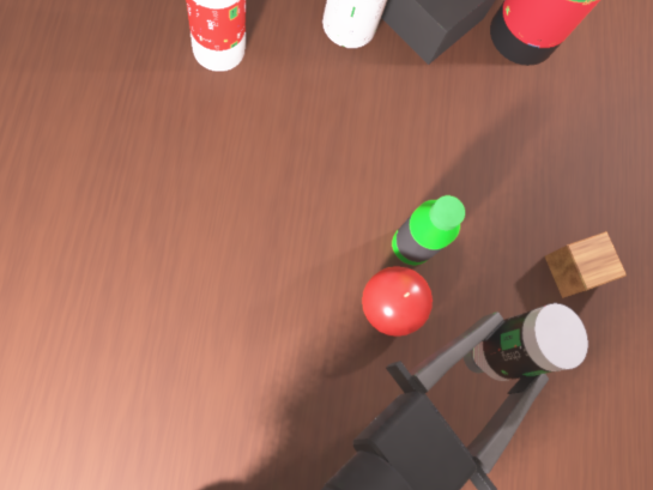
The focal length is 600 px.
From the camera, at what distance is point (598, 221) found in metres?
0.721

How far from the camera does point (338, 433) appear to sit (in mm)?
617

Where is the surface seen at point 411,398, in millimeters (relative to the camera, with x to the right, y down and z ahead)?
(66, 119, 468)

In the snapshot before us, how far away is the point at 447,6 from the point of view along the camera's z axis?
0.686 meters

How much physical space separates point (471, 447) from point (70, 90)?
1.825ft

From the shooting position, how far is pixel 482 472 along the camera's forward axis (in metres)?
0.477

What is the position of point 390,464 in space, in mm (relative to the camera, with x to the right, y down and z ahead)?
(47, 161, 440)

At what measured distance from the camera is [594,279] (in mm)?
644

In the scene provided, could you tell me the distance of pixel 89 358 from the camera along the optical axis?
601 millimetres

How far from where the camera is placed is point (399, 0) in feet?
2.301

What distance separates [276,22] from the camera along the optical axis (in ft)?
2.391

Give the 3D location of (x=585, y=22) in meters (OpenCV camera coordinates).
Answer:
(0.337, -0.290, 0.792)

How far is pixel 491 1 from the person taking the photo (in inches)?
28.63
